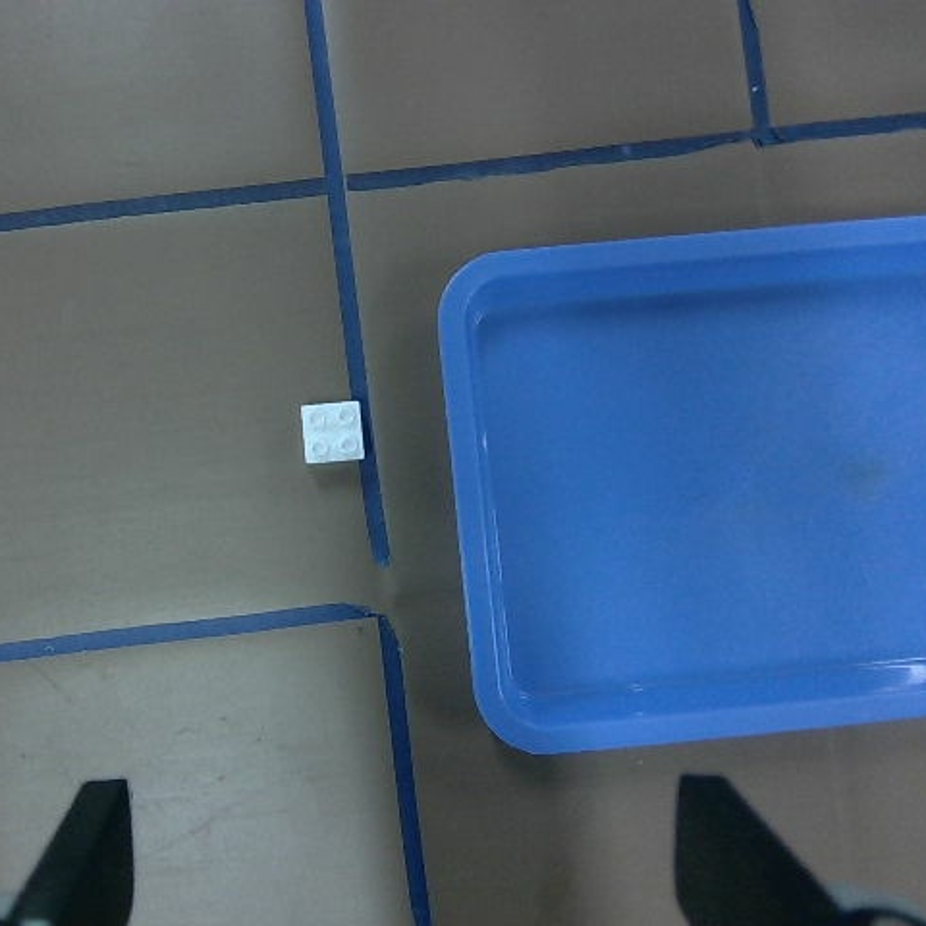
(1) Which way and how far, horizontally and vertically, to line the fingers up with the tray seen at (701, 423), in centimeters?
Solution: 19.2 cm right; 4.5 cm up
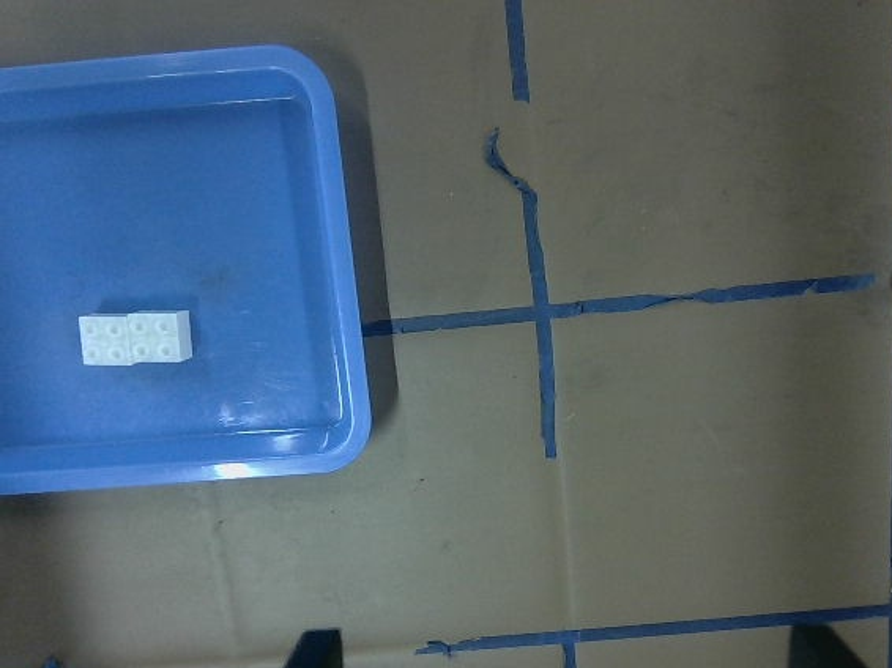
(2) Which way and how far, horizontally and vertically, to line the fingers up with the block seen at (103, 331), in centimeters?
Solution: 27.4 cm left; 5.9 cm up
